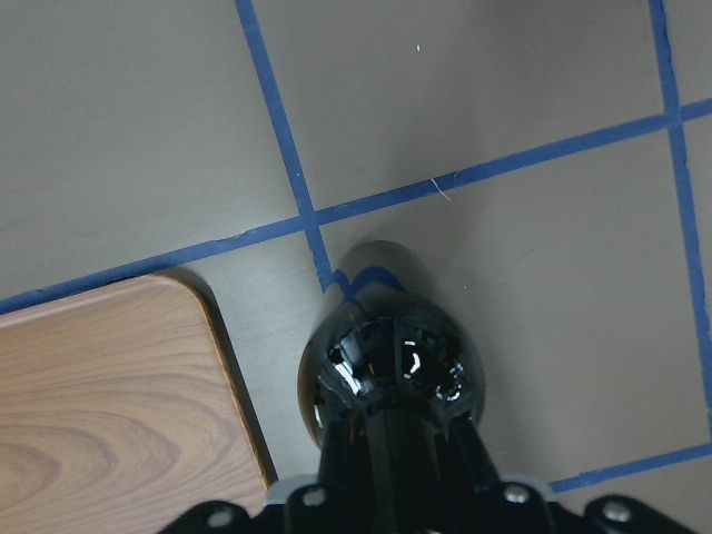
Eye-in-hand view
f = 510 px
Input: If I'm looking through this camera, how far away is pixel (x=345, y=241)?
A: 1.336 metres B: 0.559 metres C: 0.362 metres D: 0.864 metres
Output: C
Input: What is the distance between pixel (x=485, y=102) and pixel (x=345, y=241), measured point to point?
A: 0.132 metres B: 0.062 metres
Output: A
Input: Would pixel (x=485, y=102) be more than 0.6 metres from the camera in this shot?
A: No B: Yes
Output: A
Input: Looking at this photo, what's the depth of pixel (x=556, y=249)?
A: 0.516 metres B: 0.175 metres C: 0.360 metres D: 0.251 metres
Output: C
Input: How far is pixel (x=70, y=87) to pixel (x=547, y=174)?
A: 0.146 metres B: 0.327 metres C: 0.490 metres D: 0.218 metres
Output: B
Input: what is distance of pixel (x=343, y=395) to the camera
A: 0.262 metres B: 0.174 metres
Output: B
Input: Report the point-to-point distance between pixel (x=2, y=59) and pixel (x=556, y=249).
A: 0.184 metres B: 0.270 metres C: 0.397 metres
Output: C
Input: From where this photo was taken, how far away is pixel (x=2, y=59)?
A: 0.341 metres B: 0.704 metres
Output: A
